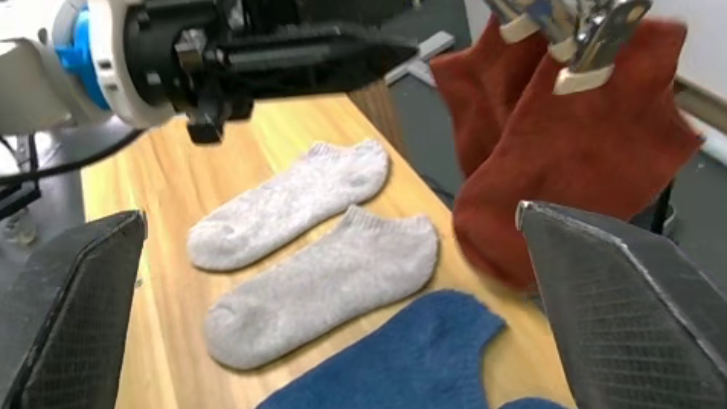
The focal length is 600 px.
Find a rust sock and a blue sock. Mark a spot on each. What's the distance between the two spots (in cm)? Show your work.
Rust sock: at (599, 150), depth ≈ 31.0 cm
Blue sock: at (397, 397), depth ≈ 35.4 cm
Difference across the image ≈ 17.6 cm
Depth difference = 35.4 - 31.0 = 4.4 cm
Total distance = sqrt(difference across the image^2 + depth difference^2) = sqrt(17.6^2 + 4.4^2) = 18.1 cm
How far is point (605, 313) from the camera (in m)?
0.079
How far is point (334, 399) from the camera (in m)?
0.365
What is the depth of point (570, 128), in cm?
30.5
